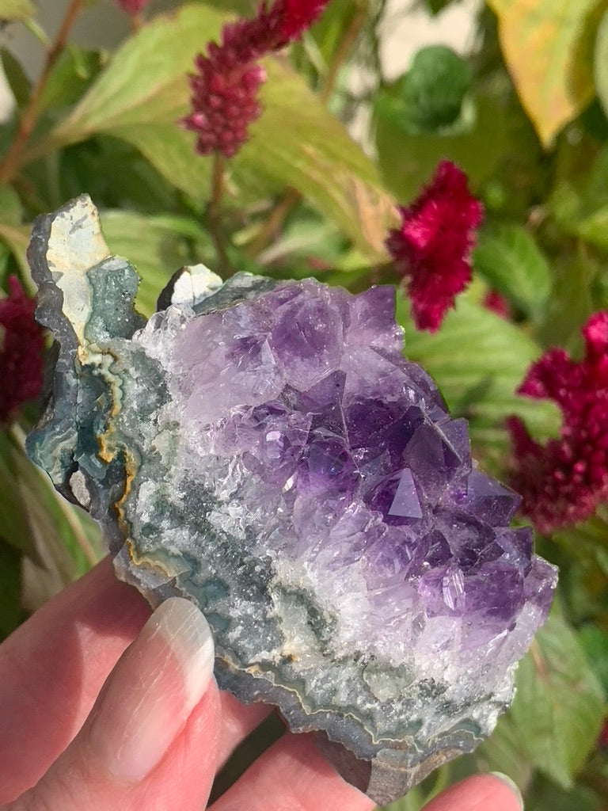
Would the green leaf near 317,160 be farther from the viewpoint than the plant stem near 324,97?
(A) Yes (B) No
=> B
Estimate the distance that separates the sunlit leaf near 271,146 and point 535,486.
(A) 411 millimeters (B) 197 millimeters (C) 95 millimeters
=> C
How far is it from the plant stem near 324,97 over to the green leaf near 317,160?
(A) 33 millimeters (B) 60 millimeters
=> B
Measure the straight-line distance from point 454,250 to point 298,387.
(A) 42 millimeters (B) 64 millimeters
=> A
What's the z-distance of the sunlit leaf near 271,146 from the camera?
(A) 251 millimeters (B) 105 millimeters (C) 162 millimeters
=> A
How far off is point 150,104 from whoever took this picture?
(A) 145 millimeters (B) 265 millimeters
=> B
